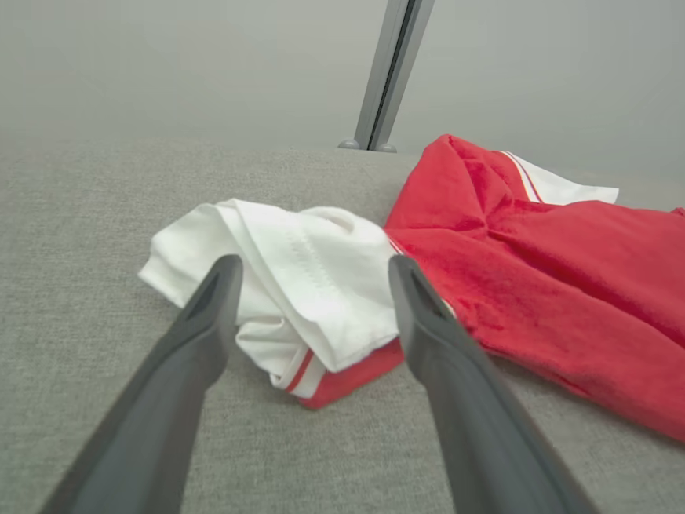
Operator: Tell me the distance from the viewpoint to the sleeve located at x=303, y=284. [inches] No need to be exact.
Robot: 6 in
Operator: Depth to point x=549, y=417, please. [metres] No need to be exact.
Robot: 0.17 m
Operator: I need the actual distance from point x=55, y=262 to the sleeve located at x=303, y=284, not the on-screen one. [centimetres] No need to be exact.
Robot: 13 cm
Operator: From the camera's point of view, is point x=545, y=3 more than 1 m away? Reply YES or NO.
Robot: NO
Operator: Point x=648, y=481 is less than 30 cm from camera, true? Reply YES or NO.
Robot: YES
